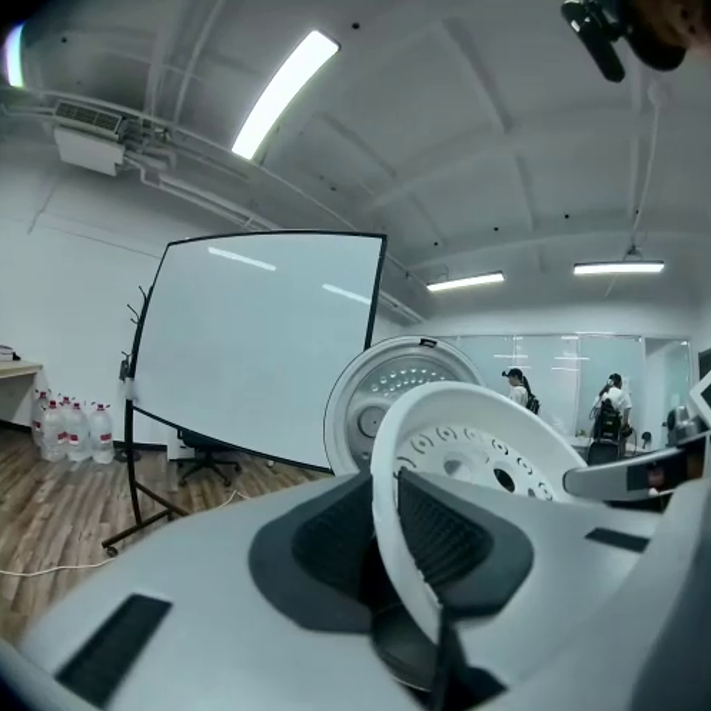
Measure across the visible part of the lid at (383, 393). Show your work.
True size ≈ 22.9 cm
Opposite edges: (323, 436), (452, 345)
Size in the image = √((452 − 323)² + (436 − 345)²) = 158 px
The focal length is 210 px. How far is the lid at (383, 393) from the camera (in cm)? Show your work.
Distance from the camera = focal length × true size / size in the image = 210 × 22.9 / 158 = 30.4 cm
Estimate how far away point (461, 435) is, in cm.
16.0
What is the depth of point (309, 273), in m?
0.738
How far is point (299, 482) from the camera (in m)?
2.018
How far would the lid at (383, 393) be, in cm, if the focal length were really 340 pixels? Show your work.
Distance from the camera = focal length × true size / size in the image = 340 × 22.9 / 158 = 49.3 cm
